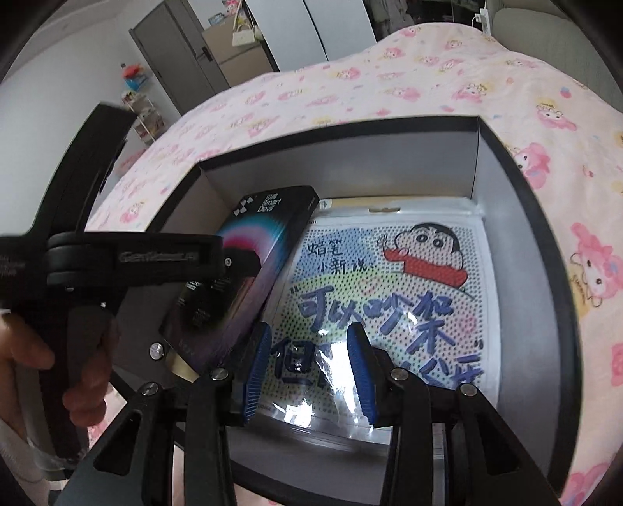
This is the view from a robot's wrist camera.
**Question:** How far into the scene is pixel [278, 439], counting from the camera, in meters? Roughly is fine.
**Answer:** 0.13

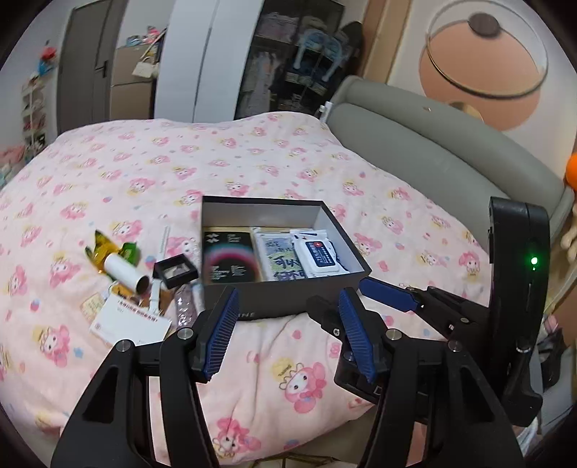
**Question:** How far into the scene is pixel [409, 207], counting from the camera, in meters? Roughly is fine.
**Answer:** 0.70

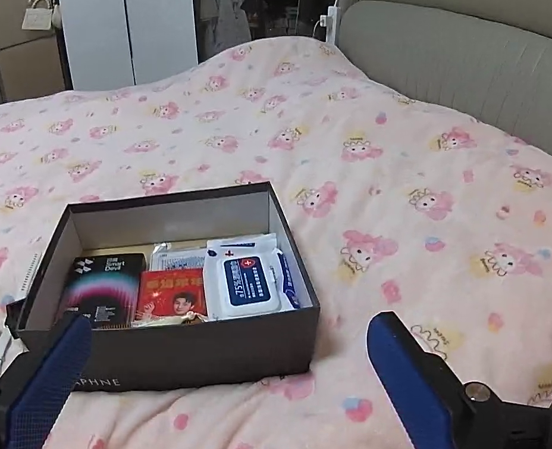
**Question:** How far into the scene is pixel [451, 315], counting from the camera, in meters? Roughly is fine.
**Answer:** 0.35

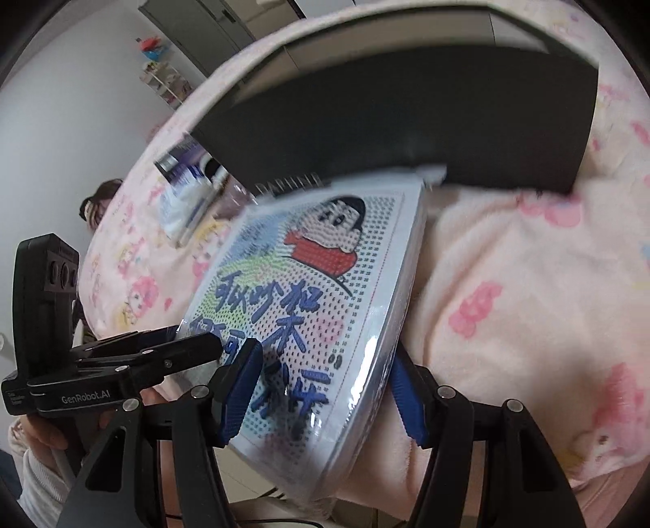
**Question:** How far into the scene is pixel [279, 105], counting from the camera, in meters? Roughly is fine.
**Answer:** 0.13

